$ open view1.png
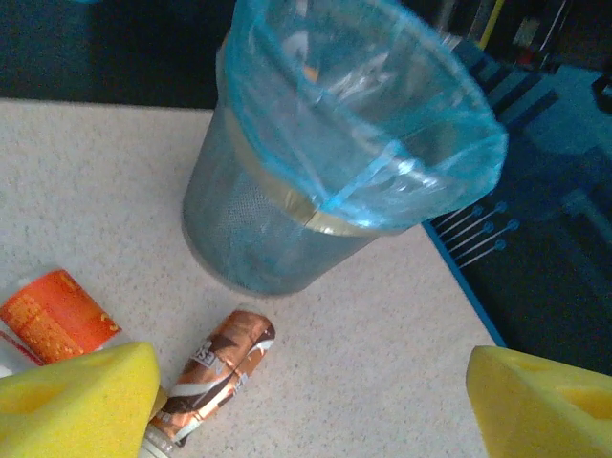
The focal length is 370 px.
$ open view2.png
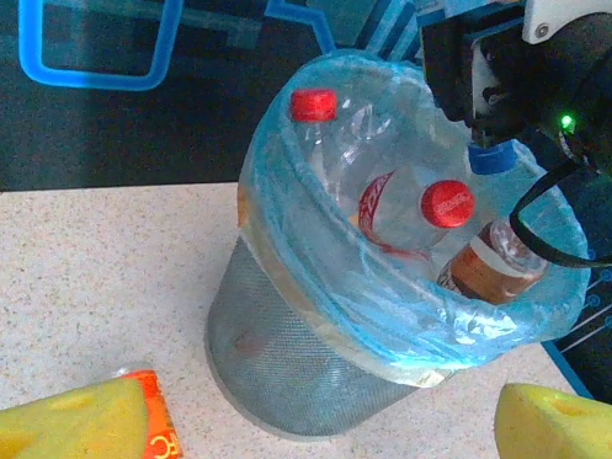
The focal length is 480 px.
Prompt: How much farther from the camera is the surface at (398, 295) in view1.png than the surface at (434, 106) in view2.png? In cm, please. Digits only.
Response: 14

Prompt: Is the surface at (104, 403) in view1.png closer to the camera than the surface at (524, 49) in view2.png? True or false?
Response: True.

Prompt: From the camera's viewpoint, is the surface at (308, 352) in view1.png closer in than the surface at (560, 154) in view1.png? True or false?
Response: True.

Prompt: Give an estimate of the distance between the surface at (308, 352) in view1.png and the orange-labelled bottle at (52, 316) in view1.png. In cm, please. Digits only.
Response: 28

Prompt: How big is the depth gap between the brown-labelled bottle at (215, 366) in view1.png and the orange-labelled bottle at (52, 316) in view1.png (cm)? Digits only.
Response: 5

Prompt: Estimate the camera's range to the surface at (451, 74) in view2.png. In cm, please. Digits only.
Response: 26

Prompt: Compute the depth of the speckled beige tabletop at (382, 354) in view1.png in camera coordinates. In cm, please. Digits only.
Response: 52

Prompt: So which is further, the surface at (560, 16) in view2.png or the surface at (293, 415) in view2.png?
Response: surface at (293, 415) in view2.png

